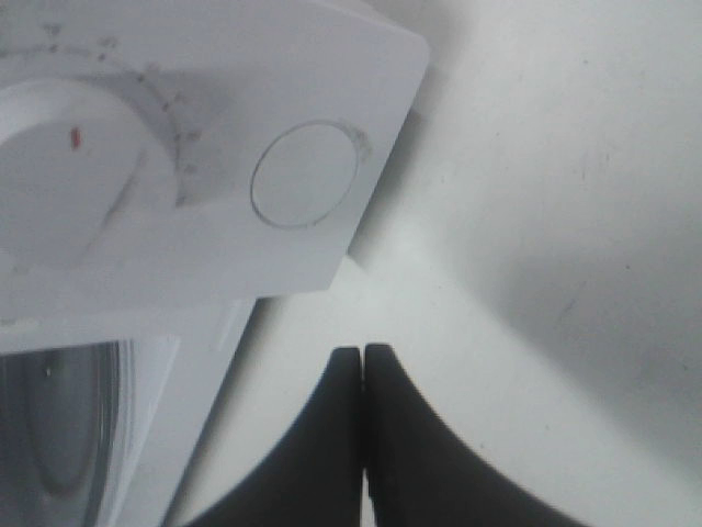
<question>From the camera's point of view, is point (x=643, y=282) or point (x=314, y=507) farther away?</question>
<answer>Point (x=643, y=282).</answer>
<question>Tell me how far into the scene point (x=539, y=352) sits, measured from the camera.</question>
<answer>14.7 cm.</answer>
<question>the depth at point (x=600, y=512)?</question>
<answer>13.5 cm.</answer>
<question>Please report the distance between the lens and point (x=282, y=178).</question>
<answer>14.7 cm.</answer>
<question>I want to know how far point (x=81, y=282) is from the camera.</question>
<answer>13.2 cm.</answer>
